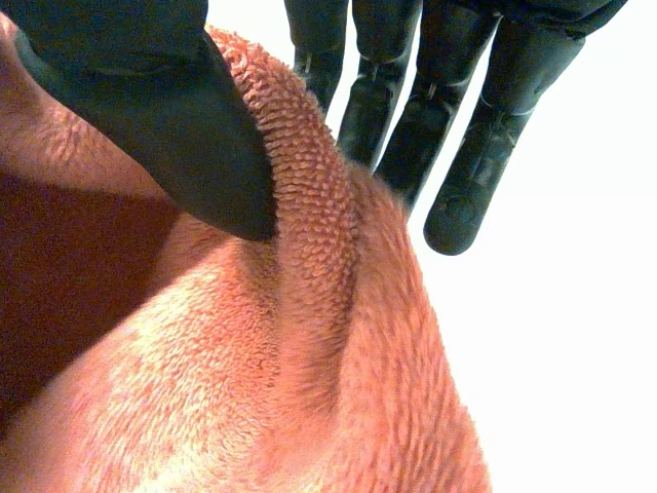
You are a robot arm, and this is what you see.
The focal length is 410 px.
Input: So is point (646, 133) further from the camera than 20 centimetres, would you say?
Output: Yes
